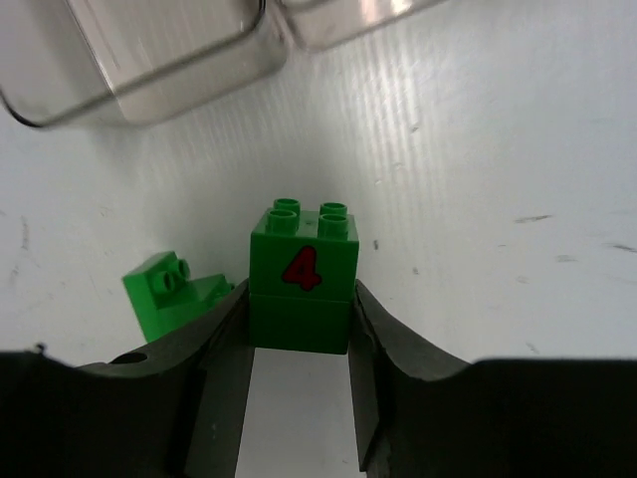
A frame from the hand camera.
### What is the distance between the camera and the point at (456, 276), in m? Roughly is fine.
0.18 m

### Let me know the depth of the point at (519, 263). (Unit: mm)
174 mm

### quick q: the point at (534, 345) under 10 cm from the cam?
no

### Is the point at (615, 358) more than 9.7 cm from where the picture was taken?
yes

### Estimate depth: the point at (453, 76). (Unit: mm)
155 mm

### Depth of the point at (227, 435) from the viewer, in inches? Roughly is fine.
4 in

